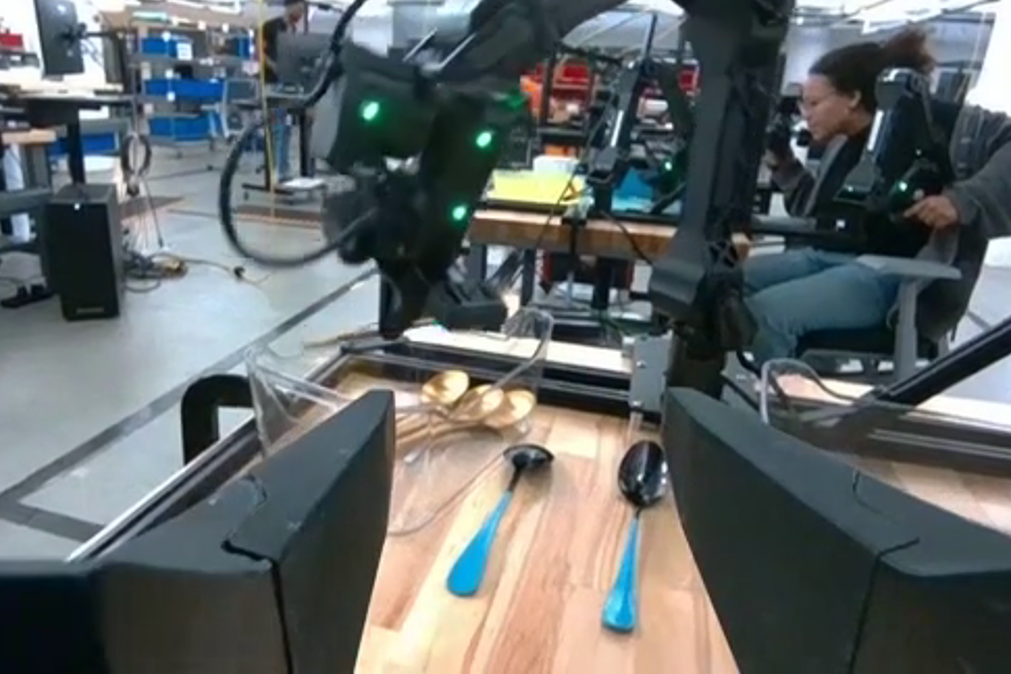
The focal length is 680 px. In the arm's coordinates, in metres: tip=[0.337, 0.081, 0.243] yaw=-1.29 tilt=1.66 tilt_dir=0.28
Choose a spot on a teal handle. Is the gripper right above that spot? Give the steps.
Teal handle: at (473, 562)
Spot straight below the gripper: below the image
Error right in the image: about 0.002 m
Error up in the image: about 0.298 m
Image right, in the arm's axes = (cos(yaw), sin(yaw)) = (cos(-1.29), sin(-1.29)) = (0.277, -0.961)
Image up, in the arm's axes = (-sin(yaw), cos(yaw)) = (0.961, 0.277)
Move = error right * image right + error up * image up = 0.002 * (0.277, -0.961) + 0.298 * (0.961, 0.277) = (0.287, 0.081) m
Goal = tip + move = (0.337, 0.081) + (0.287, 0.081) = (0.624, 0.162) m
Length of the move = sqrt(0.287^2 + 0.081^2) = 0.298 m
Lined up (within 0.02 m)? 0.298 >= 0.02, so no
